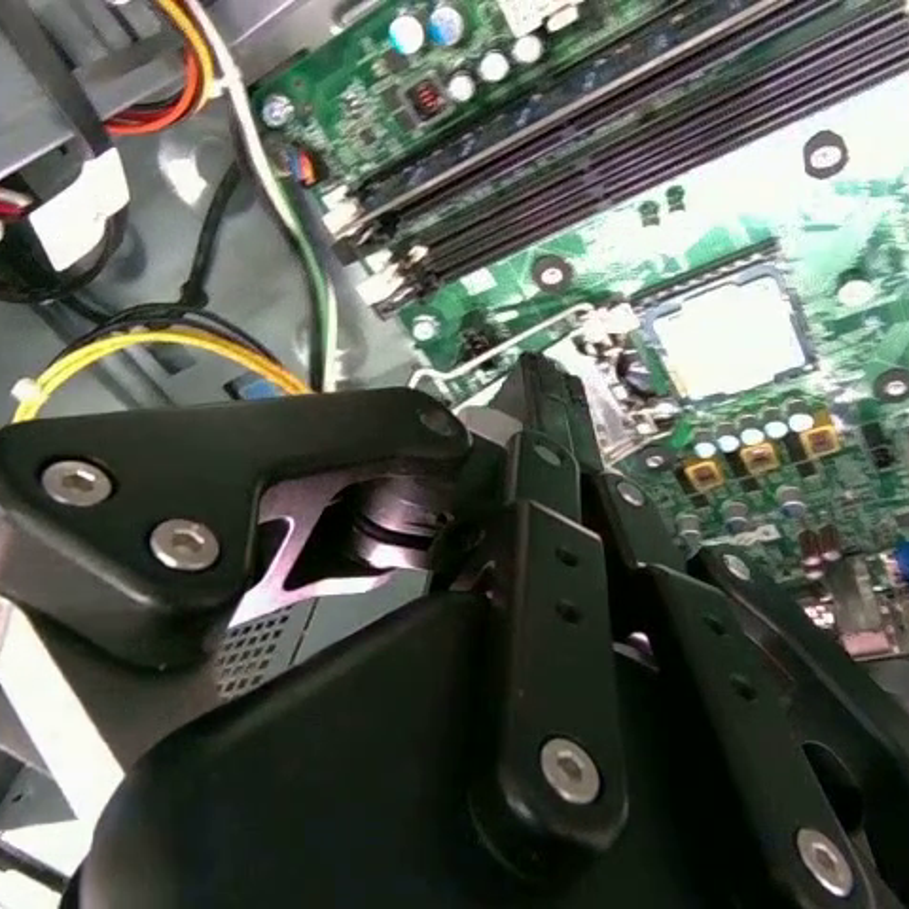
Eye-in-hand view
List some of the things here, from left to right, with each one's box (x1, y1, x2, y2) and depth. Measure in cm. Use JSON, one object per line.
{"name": "white cable connector", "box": [9, 377, 47, 405], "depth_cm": 17.9}
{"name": "yellow cable", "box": [11, 330, 311, 422], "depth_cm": 18.1}
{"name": "yellow cable", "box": [155, 0, 216, 114], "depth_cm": 16.7}
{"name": "black RAM slot", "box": [360, 0, 839, 223], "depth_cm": 15.2}

